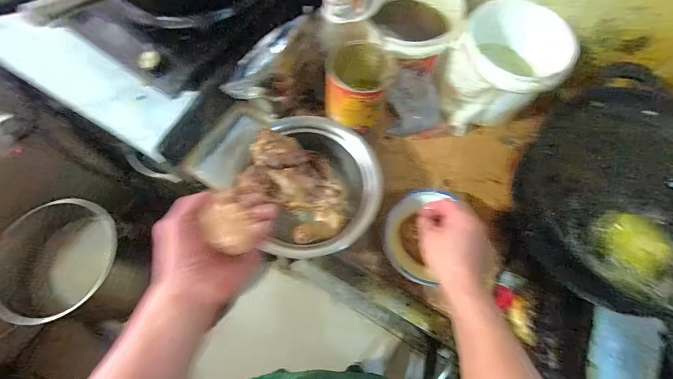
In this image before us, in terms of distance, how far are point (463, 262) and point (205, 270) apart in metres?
0.295

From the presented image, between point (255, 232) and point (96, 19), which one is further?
point (96, 19)

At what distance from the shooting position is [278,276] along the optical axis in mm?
1430

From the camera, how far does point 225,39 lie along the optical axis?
0.590m

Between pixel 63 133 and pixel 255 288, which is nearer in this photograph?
pixel 63 133

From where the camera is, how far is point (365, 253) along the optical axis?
63.6 centimetres

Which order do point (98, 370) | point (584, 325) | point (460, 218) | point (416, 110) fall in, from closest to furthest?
point (98, 370)
point (460, 218)
point (584, 325)
point (416, 110)

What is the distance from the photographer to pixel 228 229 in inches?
14.39

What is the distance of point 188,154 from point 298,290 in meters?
0.978

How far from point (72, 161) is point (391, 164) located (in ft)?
3.228

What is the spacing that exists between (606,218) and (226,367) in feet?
4.323

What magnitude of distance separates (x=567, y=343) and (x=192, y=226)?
0.569 meters

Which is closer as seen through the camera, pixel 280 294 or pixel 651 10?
pixel 651 10

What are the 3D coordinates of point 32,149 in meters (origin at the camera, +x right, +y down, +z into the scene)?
(-0.826, -0.108, 0.936)

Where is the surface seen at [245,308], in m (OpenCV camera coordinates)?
(-0.364, 0.475, 1.372)

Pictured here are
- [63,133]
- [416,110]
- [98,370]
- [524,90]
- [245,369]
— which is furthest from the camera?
[245,369]

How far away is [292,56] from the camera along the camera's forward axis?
0.554 meters

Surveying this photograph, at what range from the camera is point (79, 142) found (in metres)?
1.033

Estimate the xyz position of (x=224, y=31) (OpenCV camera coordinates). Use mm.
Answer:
(-190, -269, 586)

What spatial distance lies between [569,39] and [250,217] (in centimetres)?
61.3

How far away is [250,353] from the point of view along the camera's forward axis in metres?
1.358

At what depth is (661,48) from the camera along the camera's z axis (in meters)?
0.590

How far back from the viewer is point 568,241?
19.77 inches
